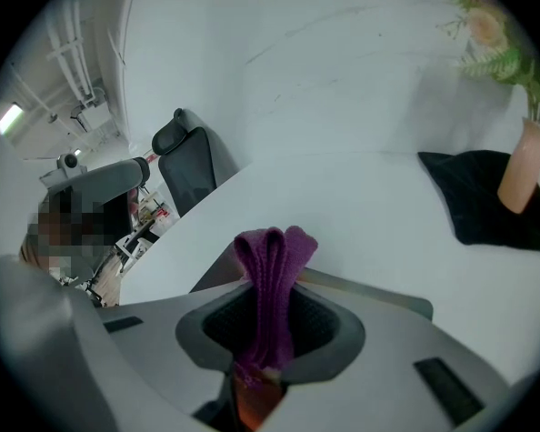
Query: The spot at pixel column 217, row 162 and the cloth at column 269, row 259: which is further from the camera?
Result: spot at pixel column 217, row 162
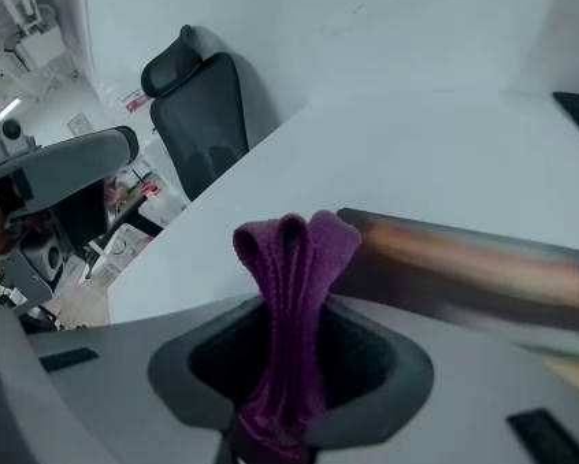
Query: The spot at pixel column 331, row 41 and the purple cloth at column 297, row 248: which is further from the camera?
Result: spot at pixel column 331, row 41
